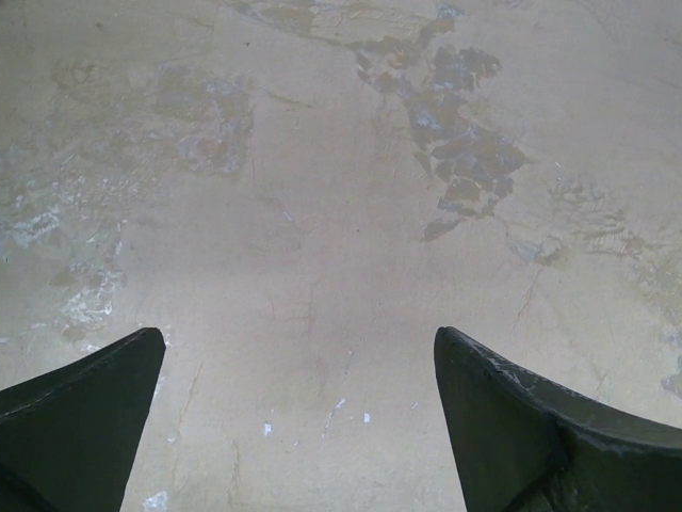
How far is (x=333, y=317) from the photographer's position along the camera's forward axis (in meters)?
0.337

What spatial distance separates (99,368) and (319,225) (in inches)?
9.86

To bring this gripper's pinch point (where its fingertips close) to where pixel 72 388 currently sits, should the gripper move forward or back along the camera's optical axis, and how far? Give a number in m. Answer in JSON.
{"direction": "back", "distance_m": 0.057}

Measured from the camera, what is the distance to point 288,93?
0.354 m

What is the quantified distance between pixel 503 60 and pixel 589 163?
116 millimetres

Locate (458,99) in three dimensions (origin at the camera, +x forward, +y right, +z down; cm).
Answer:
(38.4, 9.7, -12.9)

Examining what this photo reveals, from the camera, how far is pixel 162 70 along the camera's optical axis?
0.335 m

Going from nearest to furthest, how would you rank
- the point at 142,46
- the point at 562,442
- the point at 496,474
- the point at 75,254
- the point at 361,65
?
the point at 562,442 < the point at 496,474 < the point at 75,254 < the point at 142,46 < the point at 361,65

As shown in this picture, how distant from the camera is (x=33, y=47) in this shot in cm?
31.7

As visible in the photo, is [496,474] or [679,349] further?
[679,349]

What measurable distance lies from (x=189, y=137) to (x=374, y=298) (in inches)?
7.15

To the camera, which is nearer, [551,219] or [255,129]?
[255,129]

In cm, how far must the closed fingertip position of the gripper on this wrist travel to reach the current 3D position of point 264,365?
18.7

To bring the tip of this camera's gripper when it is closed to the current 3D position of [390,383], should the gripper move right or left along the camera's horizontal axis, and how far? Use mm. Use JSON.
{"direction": "right", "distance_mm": 50}

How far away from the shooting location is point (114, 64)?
12.92 inches

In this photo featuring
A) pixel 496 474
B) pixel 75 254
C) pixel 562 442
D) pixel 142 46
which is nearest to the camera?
pixel 562 442

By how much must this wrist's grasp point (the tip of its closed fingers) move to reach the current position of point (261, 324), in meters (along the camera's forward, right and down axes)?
(0.178, -0.044, 0.024)

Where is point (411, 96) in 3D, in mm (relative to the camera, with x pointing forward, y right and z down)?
(376, 57, -129)

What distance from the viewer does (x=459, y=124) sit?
1.251 feet

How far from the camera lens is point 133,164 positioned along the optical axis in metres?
0.321

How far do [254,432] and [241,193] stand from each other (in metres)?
0.170

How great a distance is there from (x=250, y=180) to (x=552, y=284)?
0.836 feet

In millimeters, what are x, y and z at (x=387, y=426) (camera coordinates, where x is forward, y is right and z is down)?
(335, 34, 124)

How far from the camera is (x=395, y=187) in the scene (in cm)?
36.2

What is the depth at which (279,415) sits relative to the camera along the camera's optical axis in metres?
0.320

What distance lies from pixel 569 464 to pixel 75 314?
0.314 metres

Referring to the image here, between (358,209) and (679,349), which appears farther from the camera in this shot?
(679,349)
